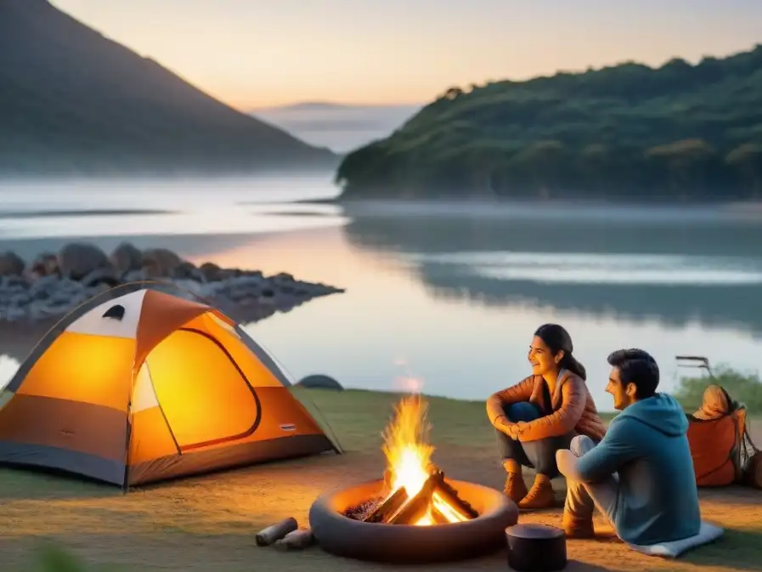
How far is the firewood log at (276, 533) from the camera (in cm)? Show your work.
Opposite edges: (255, 543), (297, 522)
Real span ~ 23.1 cm
Span in the image = sqrt((297 - 255)**2 + (543 - 522)**2) = 47 px
Focal length ~ 1130 px
Distance = focal length * real span / span in the image = 1130 * 23.1 / 47 = 555.4 cm
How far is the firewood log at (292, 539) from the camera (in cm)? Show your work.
Opposite edges: (276, 547), (312, 532)
Real span ~ 18.7 cm
Span in the image = sqrt((312 - 276)**2 + (547 - 532)**2) = 39 px
Distance = focal length * real span / span in the image = 1130 * 18.7 / 39 = 541.8 cm
